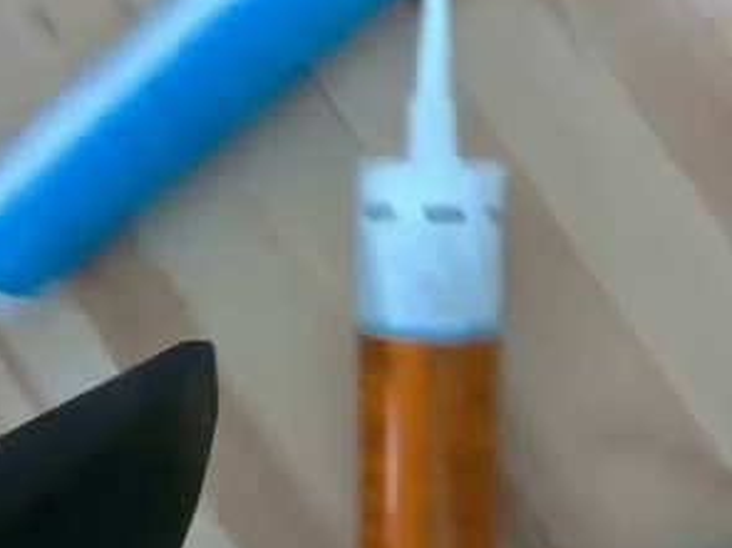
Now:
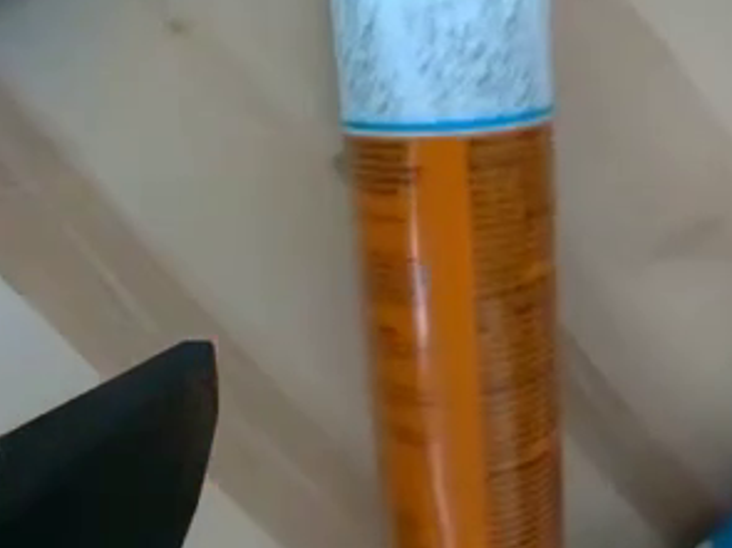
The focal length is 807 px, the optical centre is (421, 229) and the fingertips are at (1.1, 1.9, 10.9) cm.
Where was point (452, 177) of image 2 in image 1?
[414, 368]
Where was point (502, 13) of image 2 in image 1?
[454, 266]
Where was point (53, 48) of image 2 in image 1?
[195, 249]
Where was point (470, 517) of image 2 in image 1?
out of view
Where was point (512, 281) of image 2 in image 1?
[454, 448]
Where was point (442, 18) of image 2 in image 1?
[414, 265]
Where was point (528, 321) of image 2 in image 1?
[467, 479]
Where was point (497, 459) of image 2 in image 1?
out of view
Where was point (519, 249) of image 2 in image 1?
[460, 426]
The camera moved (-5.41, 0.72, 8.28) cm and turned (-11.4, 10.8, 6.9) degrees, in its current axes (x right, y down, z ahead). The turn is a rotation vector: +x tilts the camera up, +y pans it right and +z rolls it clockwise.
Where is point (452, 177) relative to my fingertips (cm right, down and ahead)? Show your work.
Same point in image 1: (414, 368)
Lens distortion: small
Corrected for the turn = (414, 368) rotated by (11.4, -10.8, -6.9) degrees = (268, 216)
Parallax in x = 268 - 452 = -184 px
Pixels from centre = 268 - 421 = -153 px
Depth = (focal length · move right - pixels from centre · move ahead) / parallax = (807 · (-5.41) - (-153) · 8.28) / (-184) = (-4365.87 - (-1266.84)) / (-184) = -3099.03 / (-184) = 16.8 cm
Right of the camera = (x - centre x) · depth / focal length = (452 - 421) · 16.8 / 807 = 0.6 cm
Down from the camera = (y - centre y) · depth / focal length = (177 - 229) · 16.8 / 807 = -1.1 cm
From the fingertips = (right, down, depth) - fingertips = (0.6, -1.1, 16.8) - (1.1, 1.9, 10.9) = (-0.5, -3.0, 5.9) cm
If I closed now, would that point be between the fingertips? no
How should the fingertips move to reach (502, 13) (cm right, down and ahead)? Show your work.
Same point in image 1: (454, 266)
Lens distortion: small
Corrected for the turn = (454, 266) rotated by (11.4, -10.8, -6.9) degrees = (295, 109)
Parallax in x = 295 - 502 = -207 px
Pixels from centre = 295 - 421 = -126 px
Depth = (focal length · move right - pixels from centre · move ahead) / parallax = (807 · (-5.41) - (-126) · 8.28) / (-207) = (-4365.87 - (-1043.28)) / (-207) = -3322.59 / (-207) = 16.1 cm
Right of the camera = (x - centre x) · depth / focal length = (502 - 421) · 16.1 / 807 = 1.6 cm
Down from the camera = (y - centre y) · depth / focal length = (13 - 229) · 16.1 / 807 = -4.3 cm
From the fingertips = (right, down, depth) - fingertips = (1.6, -4.3, 16.1) - (1.1, 1.9, 10.9) = (0.5, -6.2, 5.2) cm
If I closed now, would that point be between the fingertips? no
